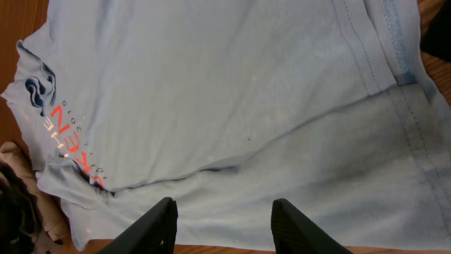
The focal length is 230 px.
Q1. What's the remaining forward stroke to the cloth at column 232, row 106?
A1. 12.8cm

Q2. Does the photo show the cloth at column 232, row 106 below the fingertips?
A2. no

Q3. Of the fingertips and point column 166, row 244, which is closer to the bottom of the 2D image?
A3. point column 166, row 244

